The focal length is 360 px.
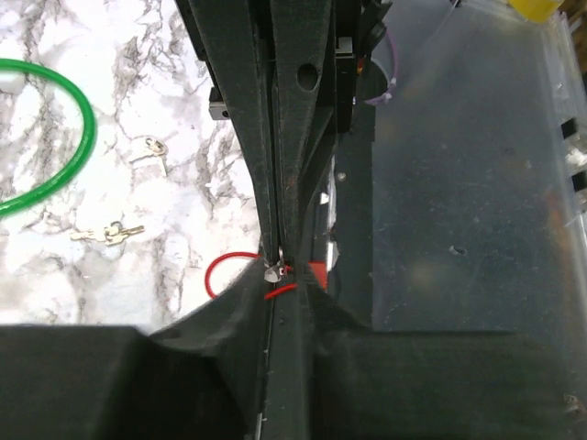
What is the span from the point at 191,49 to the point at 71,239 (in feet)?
0.99

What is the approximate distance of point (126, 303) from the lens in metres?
0.37

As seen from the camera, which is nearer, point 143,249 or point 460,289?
point 143,249

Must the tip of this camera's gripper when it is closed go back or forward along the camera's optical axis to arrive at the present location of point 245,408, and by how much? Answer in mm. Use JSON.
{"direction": "back", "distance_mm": 63}

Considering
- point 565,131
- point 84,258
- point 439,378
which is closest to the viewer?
point 439,378

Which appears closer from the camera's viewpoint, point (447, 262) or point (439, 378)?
point (439, 378)

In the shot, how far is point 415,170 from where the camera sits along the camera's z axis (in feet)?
1.76

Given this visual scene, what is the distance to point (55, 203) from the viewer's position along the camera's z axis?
0.39 metres

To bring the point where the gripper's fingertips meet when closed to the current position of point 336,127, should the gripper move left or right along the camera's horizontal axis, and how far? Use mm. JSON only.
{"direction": "right", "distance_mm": 27}

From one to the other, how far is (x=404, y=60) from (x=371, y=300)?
1.372 feet

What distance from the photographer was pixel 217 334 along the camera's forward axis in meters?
0.08

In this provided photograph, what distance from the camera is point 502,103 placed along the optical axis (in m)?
0.64

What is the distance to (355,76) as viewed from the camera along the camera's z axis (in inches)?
6.53

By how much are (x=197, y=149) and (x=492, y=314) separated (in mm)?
453

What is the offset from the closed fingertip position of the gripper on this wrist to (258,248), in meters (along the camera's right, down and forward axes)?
(-0.039, 0.011, 0.284)

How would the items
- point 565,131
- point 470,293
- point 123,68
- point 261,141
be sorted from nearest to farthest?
1. point 261,141
2. point 123,68
3. point 470,293
4. point 565,131

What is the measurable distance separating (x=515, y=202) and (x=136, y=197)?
56.2 cm

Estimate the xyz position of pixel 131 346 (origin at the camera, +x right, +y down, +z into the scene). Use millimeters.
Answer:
(-16, 12, 35)

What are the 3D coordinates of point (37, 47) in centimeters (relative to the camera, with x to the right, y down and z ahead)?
(-31.9, -21.9, 43.9)

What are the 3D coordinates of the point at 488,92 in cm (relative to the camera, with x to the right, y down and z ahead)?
(34.8, -23.9, 64.3)

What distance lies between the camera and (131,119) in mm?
442

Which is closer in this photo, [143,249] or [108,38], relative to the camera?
[143,249]

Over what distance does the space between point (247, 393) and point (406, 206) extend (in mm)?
459

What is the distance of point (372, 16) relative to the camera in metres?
0.42

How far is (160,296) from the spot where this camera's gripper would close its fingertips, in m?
0.28

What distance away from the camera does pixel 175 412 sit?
48mm

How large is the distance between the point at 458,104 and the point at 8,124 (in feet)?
2.11
